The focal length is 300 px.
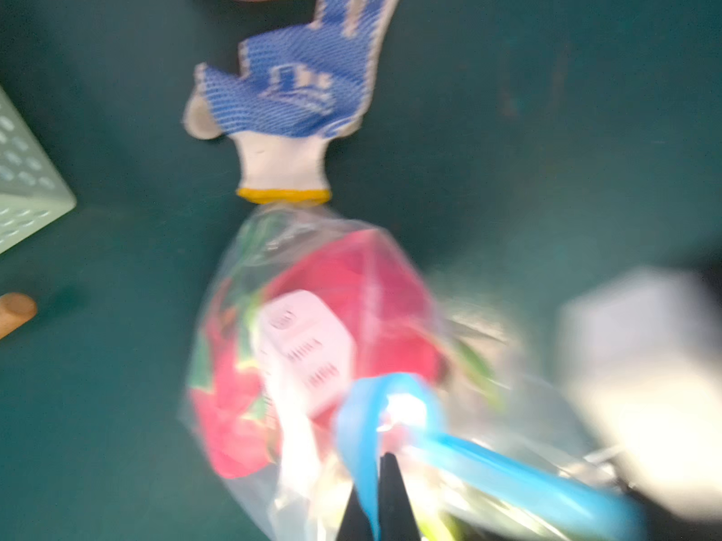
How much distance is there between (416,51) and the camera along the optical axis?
0.26 metres

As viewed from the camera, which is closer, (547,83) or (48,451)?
(547,83)

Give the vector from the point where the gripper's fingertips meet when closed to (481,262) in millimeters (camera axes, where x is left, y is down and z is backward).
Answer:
(-109, -62, -188)

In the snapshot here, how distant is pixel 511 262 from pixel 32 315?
1.400 feet

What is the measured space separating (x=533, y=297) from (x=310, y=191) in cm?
22.7

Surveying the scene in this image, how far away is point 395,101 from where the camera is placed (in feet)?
0.85

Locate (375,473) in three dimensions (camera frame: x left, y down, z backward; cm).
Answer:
(-0.4, 5.2, -8.1)

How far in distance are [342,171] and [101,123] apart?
19.7 cm

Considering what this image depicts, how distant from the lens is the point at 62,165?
0.27m

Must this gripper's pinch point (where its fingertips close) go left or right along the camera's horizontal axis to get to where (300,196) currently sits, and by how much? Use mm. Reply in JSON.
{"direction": "left", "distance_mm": 54}

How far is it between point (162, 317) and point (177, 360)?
40 millimetres

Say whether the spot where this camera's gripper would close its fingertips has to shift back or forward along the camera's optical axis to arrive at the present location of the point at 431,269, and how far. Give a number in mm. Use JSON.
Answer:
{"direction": "forward", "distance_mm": 188}

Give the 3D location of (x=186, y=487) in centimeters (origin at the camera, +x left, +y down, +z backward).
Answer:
(17.7, 20.7, -30.7)

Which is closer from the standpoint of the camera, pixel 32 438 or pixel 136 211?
pixel 136 211

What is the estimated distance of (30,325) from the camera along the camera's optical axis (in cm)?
28.5

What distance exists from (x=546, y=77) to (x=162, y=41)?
1.034 ft

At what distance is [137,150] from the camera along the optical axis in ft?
0.87

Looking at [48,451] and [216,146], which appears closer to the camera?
[216,146]

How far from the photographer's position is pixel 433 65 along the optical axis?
25.8 centimetres

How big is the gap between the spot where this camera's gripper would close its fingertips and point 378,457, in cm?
0.7

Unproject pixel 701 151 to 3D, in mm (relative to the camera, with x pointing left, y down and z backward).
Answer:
(-316, -104, -270)

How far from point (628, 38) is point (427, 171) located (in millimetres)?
202

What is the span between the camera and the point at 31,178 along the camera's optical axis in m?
0.24

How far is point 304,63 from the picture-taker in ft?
0.77

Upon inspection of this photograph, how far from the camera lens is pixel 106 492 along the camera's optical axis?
30.7 centimetres
